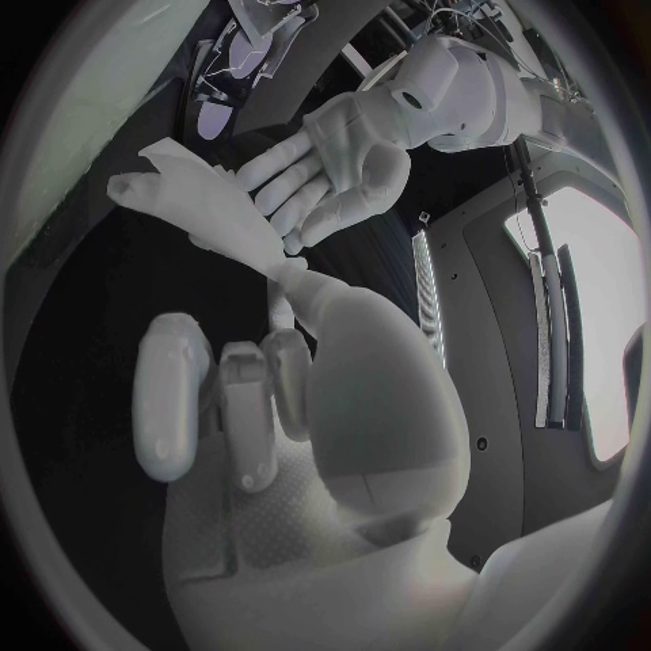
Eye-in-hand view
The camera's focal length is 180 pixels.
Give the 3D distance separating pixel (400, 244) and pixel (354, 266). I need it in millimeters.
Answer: About 1214 millimeters.
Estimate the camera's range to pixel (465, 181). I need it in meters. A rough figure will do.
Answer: About 1.62 meters.
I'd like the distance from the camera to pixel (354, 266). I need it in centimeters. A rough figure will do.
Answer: About 115 centimeters.
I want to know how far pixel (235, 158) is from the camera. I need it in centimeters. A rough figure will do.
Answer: About 64 centimeters.
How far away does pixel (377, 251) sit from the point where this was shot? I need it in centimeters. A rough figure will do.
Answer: About 146 centimeters.
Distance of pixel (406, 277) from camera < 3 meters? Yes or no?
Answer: Yes.
